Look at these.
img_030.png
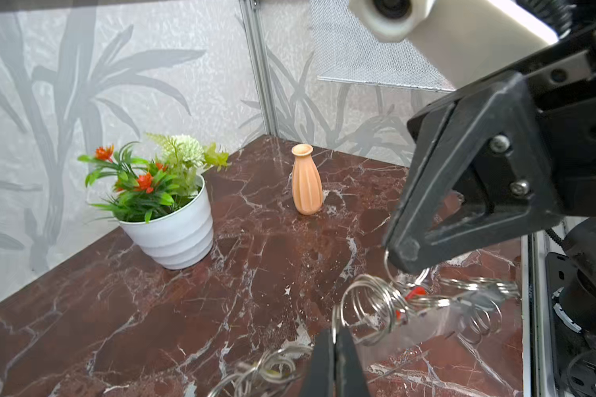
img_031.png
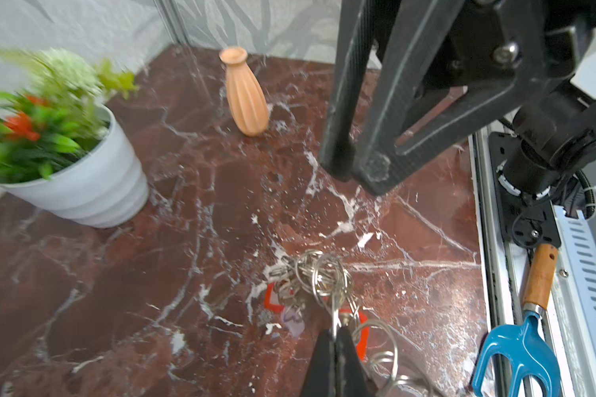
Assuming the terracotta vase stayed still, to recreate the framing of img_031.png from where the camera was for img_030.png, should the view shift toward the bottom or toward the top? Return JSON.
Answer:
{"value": "toward the bottom"}
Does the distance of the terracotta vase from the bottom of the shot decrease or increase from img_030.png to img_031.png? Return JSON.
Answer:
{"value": "increase"}
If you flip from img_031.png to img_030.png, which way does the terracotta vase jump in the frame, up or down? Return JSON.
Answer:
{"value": "down"}
